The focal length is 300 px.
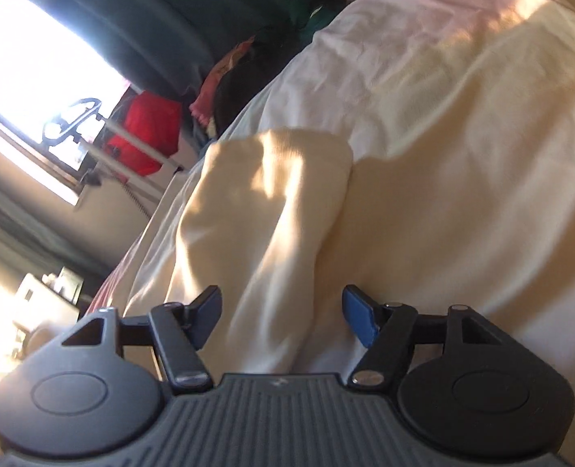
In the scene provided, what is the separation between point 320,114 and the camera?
28.0 centimetres

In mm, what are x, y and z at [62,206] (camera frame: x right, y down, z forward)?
(-1348, -146, 1443)

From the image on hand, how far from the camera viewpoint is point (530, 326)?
85 millimetres

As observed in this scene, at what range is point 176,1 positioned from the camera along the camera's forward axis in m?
0.98

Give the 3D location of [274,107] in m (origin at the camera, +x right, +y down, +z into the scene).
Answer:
(-0.017, -0.162, 0.367)

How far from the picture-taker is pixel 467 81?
16.8cm

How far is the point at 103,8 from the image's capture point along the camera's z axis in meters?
0.88

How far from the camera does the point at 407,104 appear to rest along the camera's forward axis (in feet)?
0.66

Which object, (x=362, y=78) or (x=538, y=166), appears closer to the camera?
(x=538, y=166)

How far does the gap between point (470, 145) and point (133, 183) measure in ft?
3.68

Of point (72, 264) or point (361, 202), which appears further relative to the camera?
point (72, 264)

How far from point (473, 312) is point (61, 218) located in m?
2.00

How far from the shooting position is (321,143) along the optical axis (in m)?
0.18

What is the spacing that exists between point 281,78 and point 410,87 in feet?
0.81

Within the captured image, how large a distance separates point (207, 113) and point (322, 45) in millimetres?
876

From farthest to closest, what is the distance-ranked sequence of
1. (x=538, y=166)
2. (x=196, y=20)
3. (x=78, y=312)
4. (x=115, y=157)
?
1. (x=78, y=312)
2. (x=196, y=20)
3. (x=115, y=157)
4. (x=538, y=166)

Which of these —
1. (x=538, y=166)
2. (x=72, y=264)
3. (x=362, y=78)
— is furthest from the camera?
(x=72, y=264)

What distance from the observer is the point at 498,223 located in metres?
0.12

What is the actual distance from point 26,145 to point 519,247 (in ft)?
6.89

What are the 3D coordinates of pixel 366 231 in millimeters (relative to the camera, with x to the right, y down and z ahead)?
(46, -1, 174)

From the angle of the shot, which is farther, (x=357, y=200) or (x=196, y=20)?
(x=196, y=20)

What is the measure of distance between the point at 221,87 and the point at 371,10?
680 mm

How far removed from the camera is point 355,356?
135 millimetres
